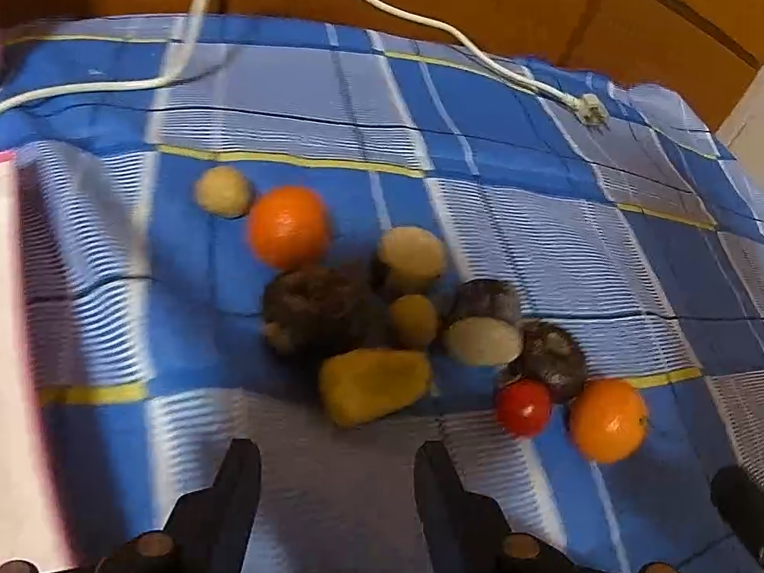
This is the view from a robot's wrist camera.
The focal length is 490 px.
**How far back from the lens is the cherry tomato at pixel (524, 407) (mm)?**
Maybe 196 mm.

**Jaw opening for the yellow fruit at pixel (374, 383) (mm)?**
My estimate is 27 mm.

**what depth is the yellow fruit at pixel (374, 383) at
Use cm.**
17.6 cm, roughly.

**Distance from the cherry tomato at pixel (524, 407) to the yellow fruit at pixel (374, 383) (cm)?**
Roughly 7.1 cm.

